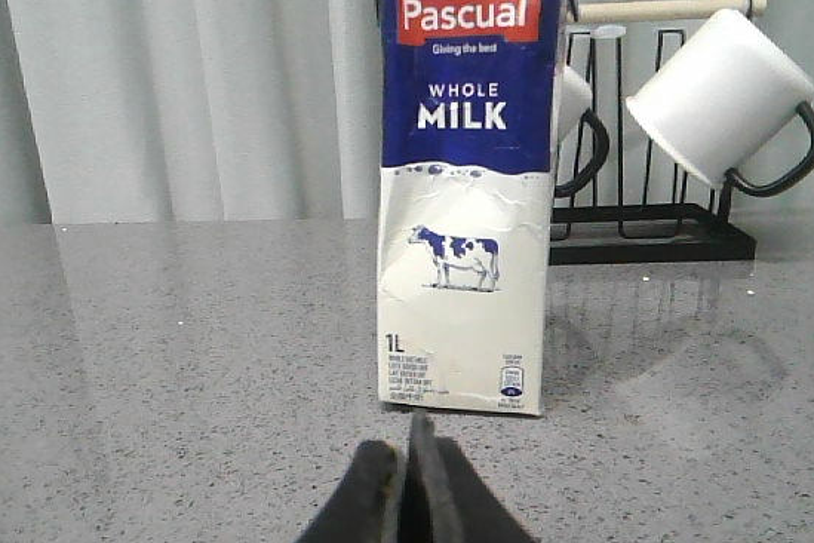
Prompt: Tell me how wide the cup at pixel (730, 88) is. Reply in plain English.
Response: Edge to edge, the cup at pixel (730, 88) spans 4.5 inches.

